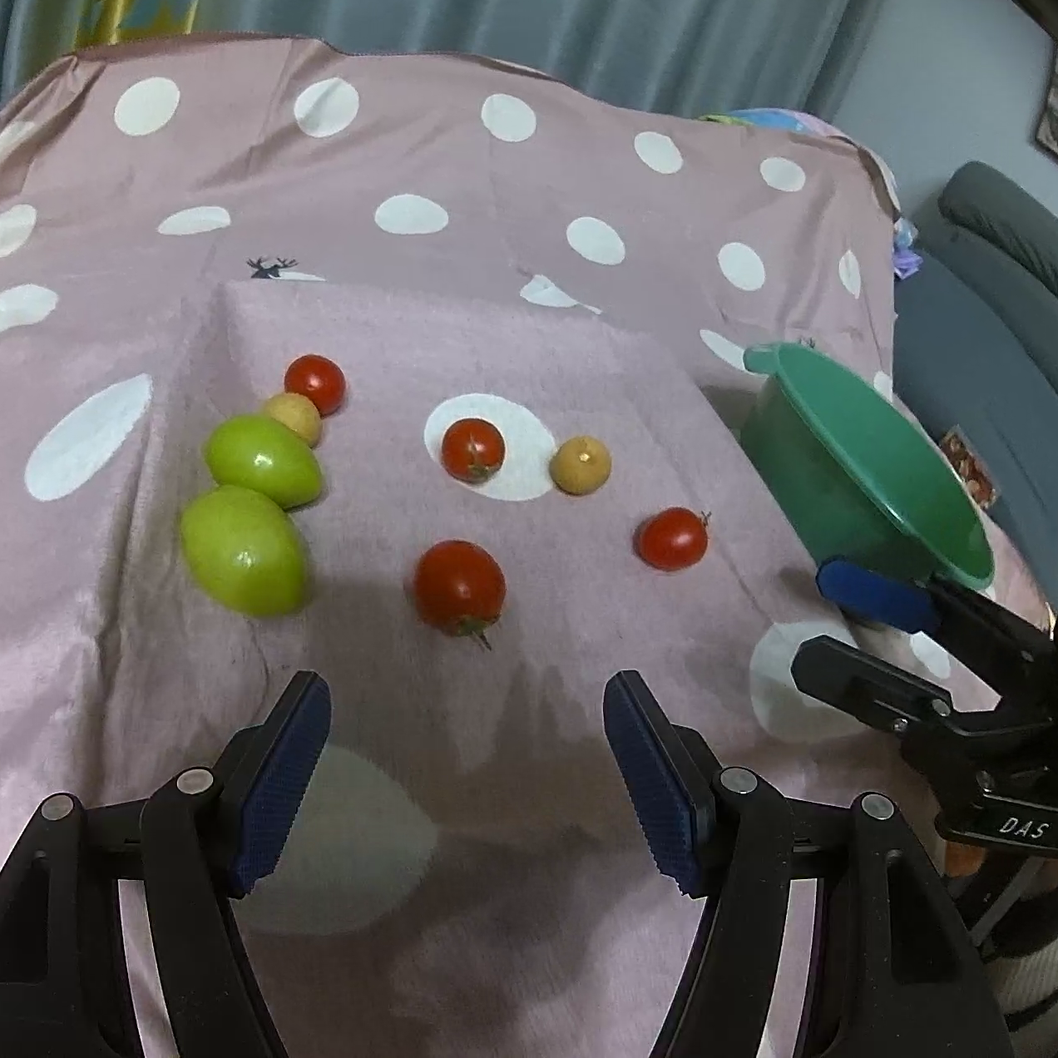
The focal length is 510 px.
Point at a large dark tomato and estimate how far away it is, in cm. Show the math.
Location: (458, 579)
Edges: (415, 571), (503, 604)
Size in pixels = √((503 - 415)² + (604 - 571)²) = 94 px
True size ≈ 3.1 cm
Distance = focal length · true size / size in pixels = 510 · 3.1 / 94 = 16.8 cm
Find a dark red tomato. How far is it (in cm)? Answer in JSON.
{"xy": [310, 376], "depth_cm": 21.1}
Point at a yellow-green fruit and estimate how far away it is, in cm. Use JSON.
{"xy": [241, 545], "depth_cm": 14.2}
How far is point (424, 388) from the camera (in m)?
0.255
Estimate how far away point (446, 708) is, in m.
0.157
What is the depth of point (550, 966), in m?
0.094
